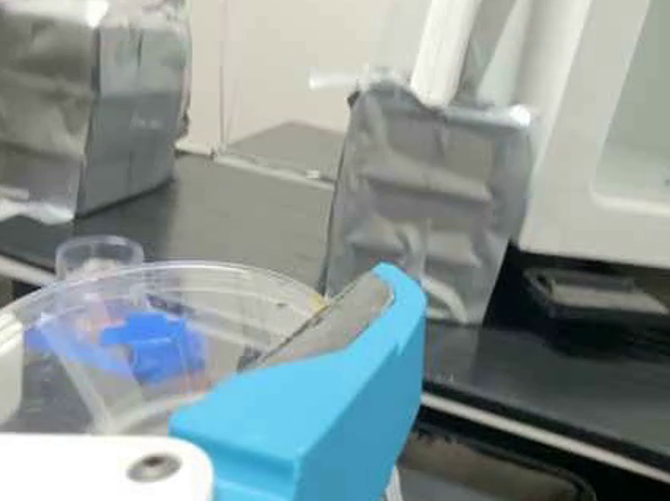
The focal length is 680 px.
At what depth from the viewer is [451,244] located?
0.356m

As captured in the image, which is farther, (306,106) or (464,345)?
(306,106)

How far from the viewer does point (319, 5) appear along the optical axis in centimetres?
132.7

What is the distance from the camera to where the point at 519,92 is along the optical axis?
1.273 feet

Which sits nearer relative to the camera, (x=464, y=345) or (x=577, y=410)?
(x=577, y=410)

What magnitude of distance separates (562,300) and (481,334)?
46 mm

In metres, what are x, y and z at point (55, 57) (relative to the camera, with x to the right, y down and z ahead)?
(-0.159, -0.111, 0.401)

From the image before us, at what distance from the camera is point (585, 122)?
35.4 cm

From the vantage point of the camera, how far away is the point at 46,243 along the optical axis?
0.386m

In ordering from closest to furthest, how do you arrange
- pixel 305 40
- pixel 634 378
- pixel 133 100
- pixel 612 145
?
pixel 634 378 → pixel 133 100 → pixel 612 145 → pixel 305 40

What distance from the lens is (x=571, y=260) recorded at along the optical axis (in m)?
0.404

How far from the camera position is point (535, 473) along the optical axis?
0.305 metres

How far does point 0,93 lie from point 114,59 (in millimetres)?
69

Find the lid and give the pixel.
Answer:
(235, 328)

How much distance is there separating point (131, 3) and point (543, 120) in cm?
27.5

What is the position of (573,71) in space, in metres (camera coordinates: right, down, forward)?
(0.122, -0.092, 0.343)

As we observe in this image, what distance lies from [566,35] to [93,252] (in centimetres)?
25.4

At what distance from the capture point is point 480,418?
1.004 feet
